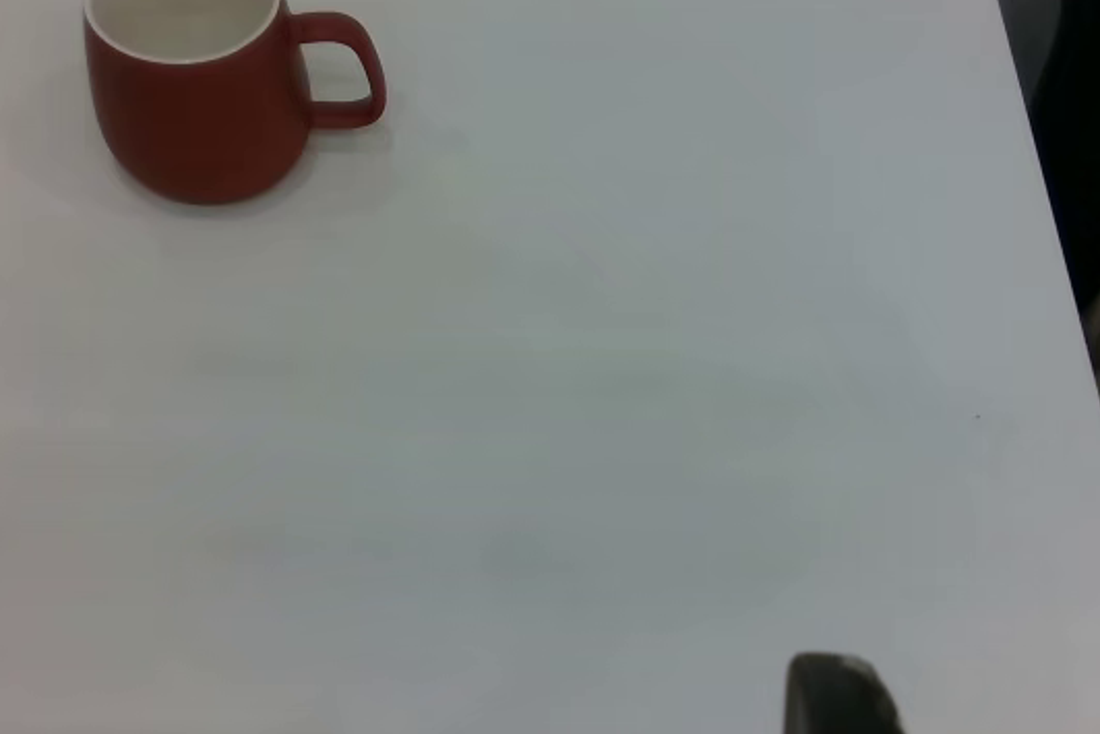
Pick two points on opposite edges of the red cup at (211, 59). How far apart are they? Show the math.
Real size: about 9.7 cm
Edge pixels: (102, 130), (290, 10)
Apparent size = sqrt((290 - 102)^2 + (130 - 10)^2) = 223 px
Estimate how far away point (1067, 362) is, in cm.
54.0
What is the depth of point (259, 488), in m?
0.482
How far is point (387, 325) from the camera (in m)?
0.524
